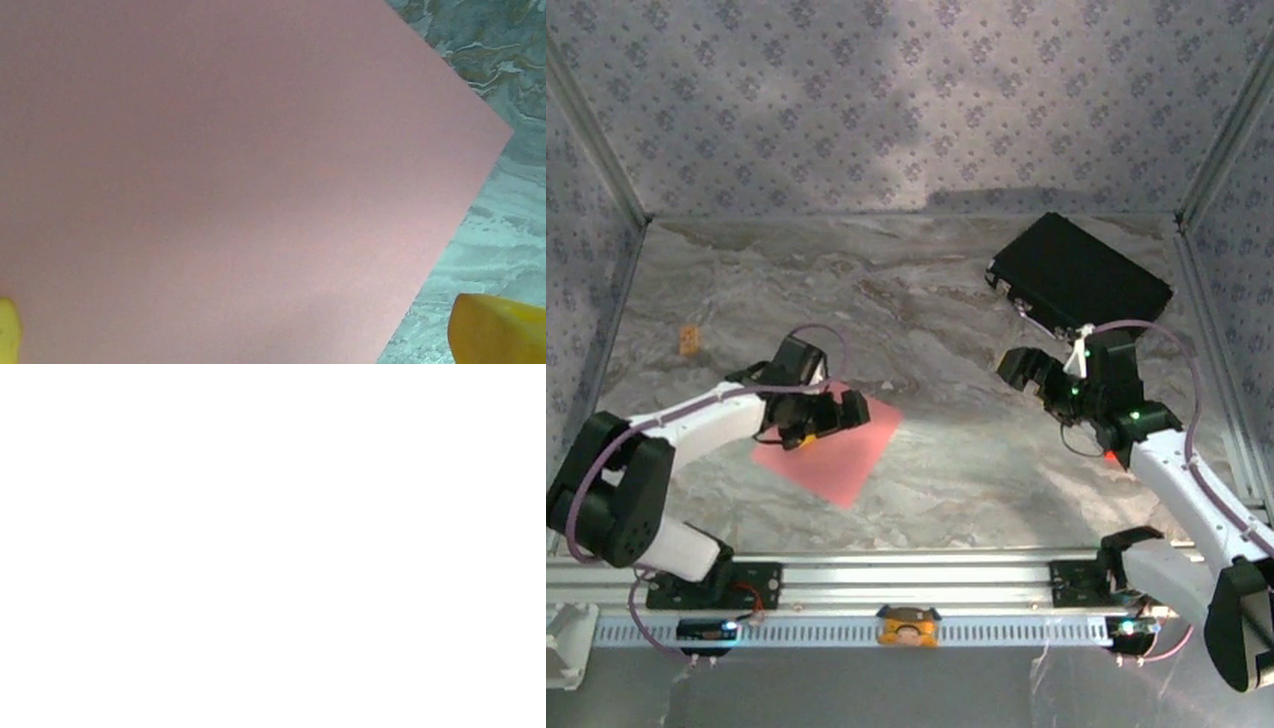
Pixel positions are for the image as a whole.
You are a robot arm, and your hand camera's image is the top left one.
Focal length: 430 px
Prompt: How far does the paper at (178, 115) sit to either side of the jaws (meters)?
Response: left: 0.012 m

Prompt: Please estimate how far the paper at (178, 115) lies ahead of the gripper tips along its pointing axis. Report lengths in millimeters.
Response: approximately 23 mm

